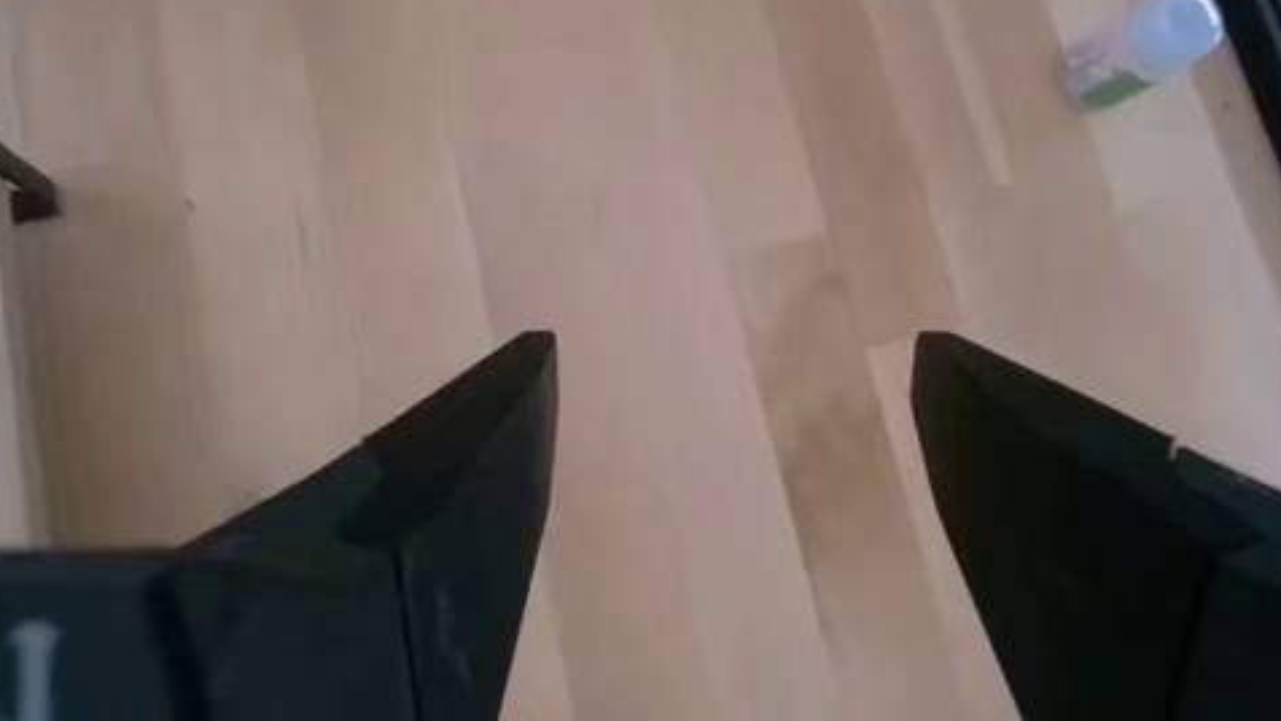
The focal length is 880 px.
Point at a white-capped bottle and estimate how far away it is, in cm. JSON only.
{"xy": [1142, 49], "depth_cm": 35.9}
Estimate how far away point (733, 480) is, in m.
0.33
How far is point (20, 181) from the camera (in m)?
0.27
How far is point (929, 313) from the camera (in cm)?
36.1
